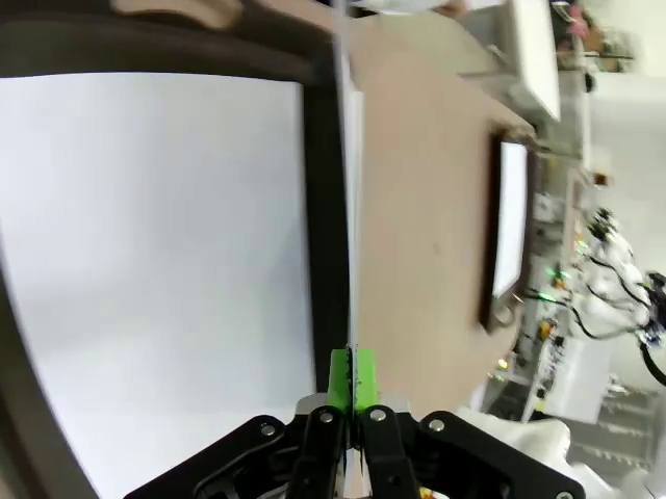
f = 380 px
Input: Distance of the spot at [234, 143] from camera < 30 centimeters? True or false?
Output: True.
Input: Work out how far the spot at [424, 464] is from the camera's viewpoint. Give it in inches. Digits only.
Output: 3.8
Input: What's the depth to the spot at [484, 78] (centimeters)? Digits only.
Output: 111.9
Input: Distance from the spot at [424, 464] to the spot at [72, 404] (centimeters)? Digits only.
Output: 20.2
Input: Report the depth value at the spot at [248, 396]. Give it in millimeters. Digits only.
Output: 280
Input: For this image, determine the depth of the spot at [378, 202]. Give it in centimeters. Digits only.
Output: 37.4
